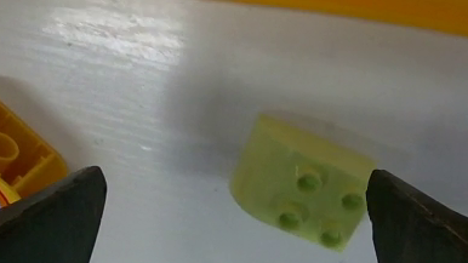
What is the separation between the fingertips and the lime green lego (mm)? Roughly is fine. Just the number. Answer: 24
